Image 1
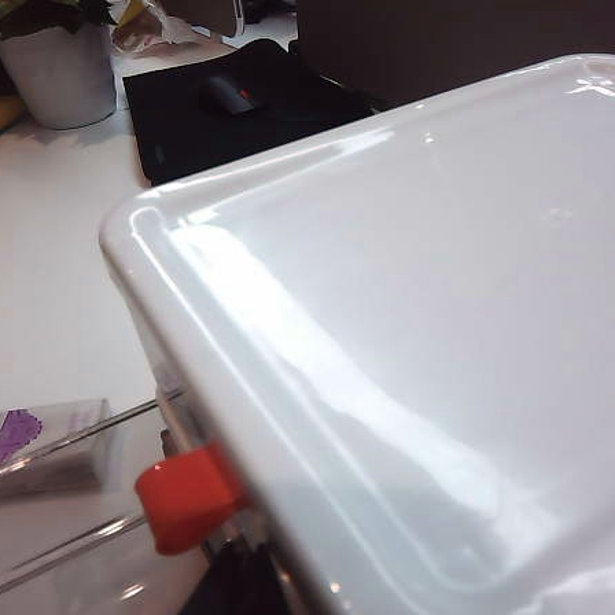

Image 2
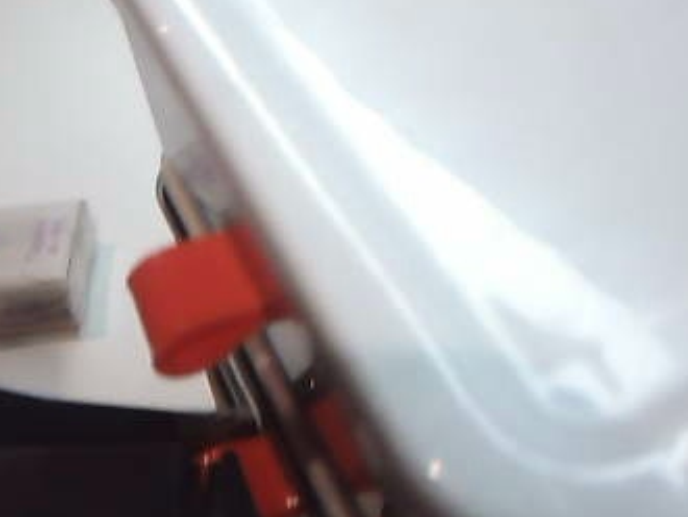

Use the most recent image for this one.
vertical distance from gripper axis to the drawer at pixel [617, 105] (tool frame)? 2.5 cm up
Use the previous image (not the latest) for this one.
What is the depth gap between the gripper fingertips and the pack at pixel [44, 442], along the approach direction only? ~22.4 cm
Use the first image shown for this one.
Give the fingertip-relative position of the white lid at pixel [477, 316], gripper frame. 4.3 cm to the right, 1.6 cm up, 5.1 cm forward
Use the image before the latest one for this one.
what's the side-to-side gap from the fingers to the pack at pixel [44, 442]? 15.5 cm to the left
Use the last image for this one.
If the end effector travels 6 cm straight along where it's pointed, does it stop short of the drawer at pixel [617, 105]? nope
